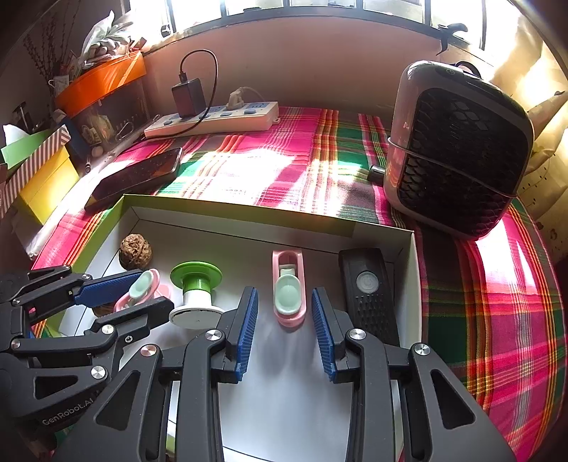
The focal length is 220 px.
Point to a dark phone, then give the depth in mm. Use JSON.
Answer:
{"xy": [138, 176], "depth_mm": 230}

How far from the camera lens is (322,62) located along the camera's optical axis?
313 millimetres

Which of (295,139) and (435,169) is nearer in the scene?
(435,169)

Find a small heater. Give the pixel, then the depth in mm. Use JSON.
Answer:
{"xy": [458, 149], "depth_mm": 100}

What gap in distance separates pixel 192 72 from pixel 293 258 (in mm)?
513

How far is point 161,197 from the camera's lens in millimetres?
154

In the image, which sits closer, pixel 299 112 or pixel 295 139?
pixel 295 139

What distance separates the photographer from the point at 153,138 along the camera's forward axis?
12.91 inches

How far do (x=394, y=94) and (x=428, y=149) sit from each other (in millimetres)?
323

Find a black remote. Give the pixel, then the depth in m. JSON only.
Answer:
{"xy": [369, 288], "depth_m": 0.109}

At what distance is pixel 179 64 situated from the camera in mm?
355

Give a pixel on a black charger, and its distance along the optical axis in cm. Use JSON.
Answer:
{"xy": [189, 98], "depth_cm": 28.7}

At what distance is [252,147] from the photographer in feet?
0.846

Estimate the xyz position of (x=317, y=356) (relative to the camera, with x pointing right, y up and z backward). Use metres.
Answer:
(0.020, -0.066, -0.109)

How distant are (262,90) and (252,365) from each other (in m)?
0.474

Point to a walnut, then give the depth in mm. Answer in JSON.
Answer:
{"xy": [136, 251], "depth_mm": 138}

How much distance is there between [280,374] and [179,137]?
0.378 metres

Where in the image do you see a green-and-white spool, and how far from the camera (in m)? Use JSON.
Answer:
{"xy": [195, 291], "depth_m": 0.112}

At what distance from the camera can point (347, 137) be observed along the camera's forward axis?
0.879ft

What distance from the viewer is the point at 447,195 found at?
0.409 feet

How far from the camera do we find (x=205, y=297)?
114 mm

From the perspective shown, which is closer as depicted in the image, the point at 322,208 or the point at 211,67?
the point at 322,208

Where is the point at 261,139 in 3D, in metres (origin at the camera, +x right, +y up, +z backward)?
(-0.029, 0.133, -0.273)
